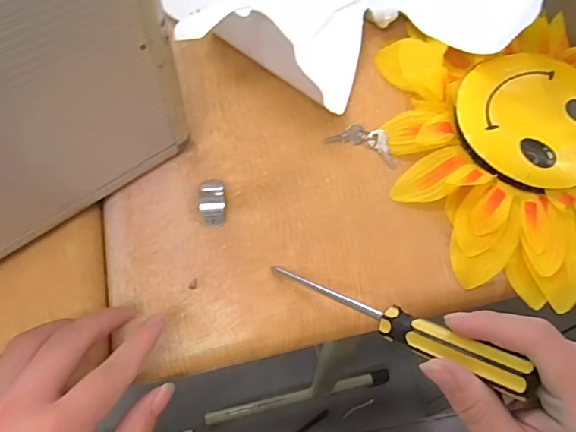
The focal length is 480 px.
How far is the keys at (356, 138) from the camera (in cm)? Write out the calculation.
Opposite edges: (324, 139), (395, 166)
Physical span ≈ 6.0 cm
Span in the image = √((395 - 324)² + (166 - 139)²) = 76 px
Distance = focal length × physical span / span in the image = 480 × 6.0 / 76 = 37.9 cm
